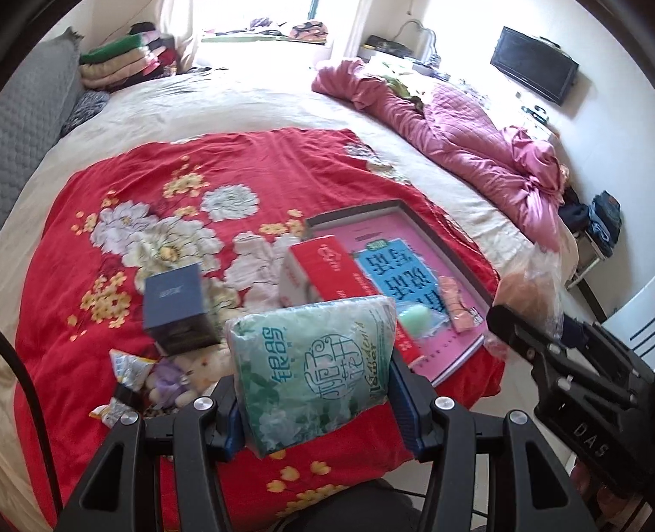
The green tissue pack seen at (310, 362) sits 8.4 centimetres from the camera.
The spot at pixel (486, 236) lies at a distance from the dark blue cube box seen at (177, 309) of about 65.3 centimetres.
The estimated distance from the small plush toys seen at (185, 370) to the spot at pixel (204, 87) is 129.7 centimetres.
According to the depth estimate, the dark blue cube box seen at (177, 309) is 24.3 centimetres from the camera.
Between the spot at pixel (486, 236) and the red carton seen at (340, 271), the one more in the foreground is the red carton seen at (340, 271).
